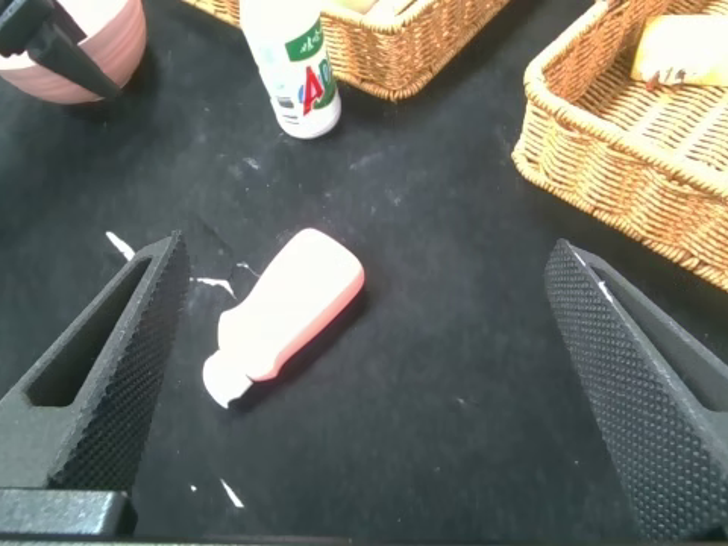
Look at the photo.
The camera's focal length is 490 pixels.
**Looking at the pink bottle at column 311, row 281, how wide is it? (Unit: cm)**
4.5 cm

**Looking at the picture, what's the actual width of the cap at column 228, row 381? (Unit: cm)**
2.3 cm

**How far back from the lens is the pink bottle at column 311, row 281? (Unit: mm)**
296 mm

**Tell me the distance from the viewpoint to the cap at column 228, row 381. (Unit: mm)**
285 mm

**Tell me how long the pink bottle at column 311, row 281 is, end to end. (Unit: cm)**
11.6 cm

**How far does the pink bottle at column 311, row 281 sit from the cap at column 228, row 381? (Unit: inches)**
3.0 in

